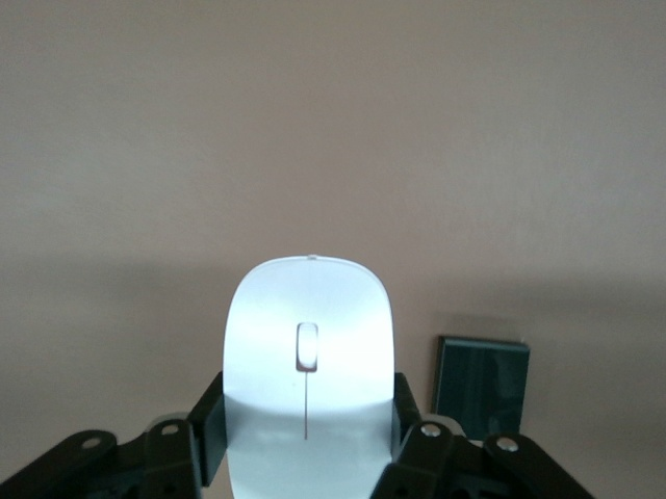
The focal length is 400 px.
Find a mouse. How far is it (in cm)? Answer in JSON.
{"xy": [308, 363], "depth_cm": 13.0}
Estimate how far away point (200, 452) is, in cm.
11.8
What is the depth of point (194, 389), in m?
0.343
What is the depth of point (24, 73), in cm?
32.9
